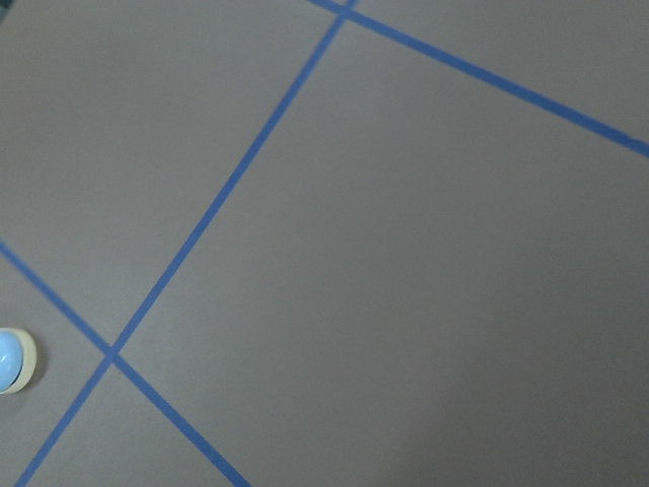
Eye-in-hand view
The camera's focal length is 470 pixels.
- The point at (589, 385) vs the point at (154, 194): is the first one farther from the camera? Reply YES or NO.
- NO
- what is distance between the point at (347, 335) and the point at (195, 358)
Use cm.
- 14 centimetres
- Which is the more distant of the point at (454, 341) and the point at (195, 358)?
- Probably the point at (195, 358).
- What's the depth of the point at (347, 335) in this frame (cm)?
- 38 centimetres.
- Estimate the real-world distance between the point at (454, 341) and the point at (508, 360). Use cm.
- Best guess: 4 centimetres.
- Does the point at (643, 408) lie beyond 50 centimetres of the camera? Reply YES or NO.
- NO
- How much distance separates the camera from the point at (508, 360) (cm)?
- Close to 34 centimetres.
